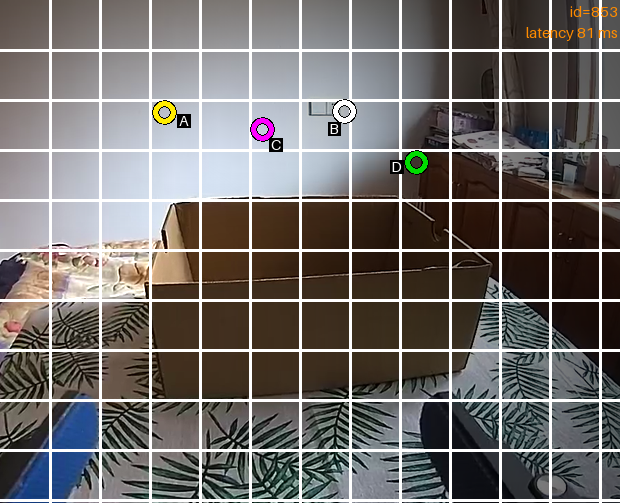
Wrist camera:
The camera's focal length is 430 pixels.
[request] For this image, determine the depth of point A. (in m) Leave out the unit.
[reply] 1.92
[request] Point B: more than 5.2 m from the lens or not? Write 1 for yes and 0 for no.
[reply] 0
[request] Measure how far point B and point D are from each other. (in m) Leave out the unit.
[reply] 0.53
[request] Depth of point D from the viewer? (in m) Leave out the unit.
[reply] 2.38
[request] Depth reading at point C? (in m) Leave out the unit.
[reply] 2.09
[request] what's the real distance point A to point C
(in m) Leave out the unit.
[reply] 0.50
